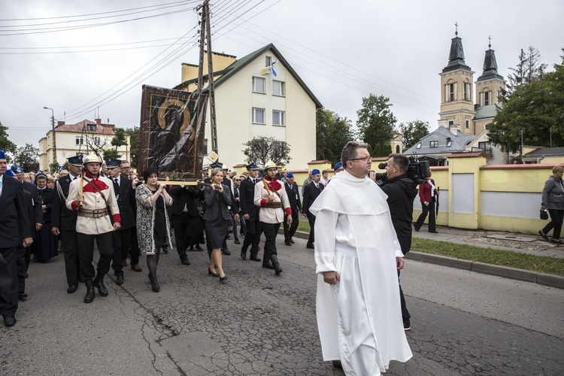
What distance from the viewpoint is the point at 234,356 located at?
12.6 feet

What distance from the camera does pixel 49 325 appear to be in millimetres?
4672

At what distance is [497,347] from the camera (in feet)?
13.3

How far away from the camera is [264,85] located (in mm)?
36188

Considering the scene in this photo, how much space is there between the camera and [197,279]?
22.2 feet

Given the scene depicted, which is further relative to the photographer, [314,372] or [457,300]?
[457,300]

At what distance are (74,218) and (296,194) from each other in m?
6.34

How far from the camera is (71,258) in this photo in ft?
19.8

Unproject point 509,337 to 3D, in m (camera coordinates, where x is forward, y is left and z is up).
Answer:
(4.34, -2.45, -1.61)

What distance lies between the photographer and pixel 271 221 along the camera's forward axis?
7.27 meters

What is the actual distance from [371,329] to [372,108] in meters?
72.0

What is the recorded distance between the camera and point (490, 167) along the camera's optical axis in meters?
11.7

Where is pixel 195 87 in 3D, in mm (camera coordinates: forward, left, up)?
(36469, 7797, 9091)

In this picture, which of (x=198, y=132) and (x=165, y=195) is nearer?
(x=165, y=195)

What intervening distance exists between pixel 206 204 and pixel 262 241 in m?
4.19

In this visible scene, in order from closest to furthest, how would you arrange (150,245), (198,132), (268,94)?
(150,245)
(198,132)
(268,94)

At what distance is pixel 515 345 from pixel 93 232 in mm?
5307

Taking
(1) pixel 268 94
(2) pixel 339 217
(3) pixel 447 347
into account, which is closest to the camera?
(2) pixel 339 217

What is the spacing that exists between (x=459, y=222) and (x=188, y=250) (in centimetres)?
808

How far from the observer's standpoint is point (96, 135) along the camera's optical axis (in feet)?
235

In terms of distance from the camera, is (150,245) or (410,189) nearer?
(410,189)

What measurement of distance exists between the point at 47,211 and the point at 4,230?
4.36 meters

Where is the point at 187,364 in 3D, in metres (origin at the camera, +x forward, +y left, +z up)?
(3.66, 0.86, -1.60)
